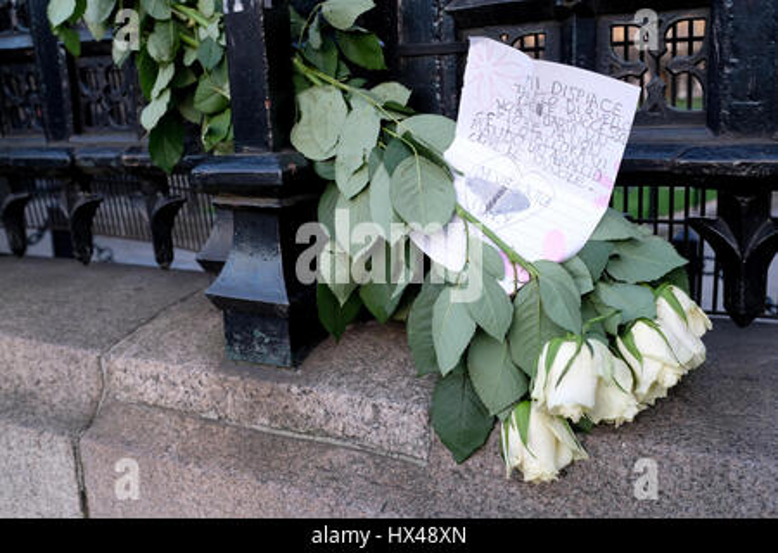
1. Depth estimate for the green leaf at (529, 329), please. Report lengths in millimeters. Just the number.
850
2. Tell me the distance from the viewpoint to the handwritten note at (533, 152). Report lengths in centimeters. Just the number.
92.6
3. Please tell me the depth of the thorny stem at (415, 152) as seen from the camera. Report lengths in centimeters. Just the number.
91.4
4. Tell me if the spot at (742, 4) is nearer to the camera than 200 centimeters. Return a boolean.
True
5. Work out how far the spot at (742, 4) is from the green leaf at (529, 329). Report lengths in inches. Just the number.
14.8
